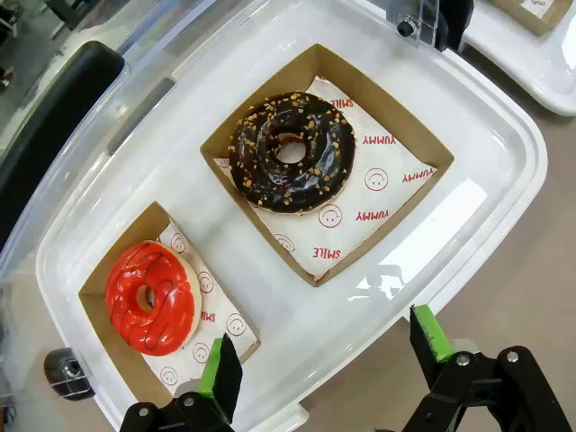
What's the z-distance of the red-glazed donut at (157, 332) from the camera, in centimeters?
Approximately 23 cm.
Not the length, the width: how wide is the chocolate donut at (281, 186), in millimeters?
About 90 mm.
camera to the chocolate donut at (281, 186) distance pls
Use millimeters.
225 mm from the camera.
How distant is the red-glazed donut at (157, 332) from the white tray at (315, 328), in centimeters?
About 12 cm, straight-line.
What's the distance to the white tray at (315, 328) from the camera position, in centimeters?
The depth is 23 cm.
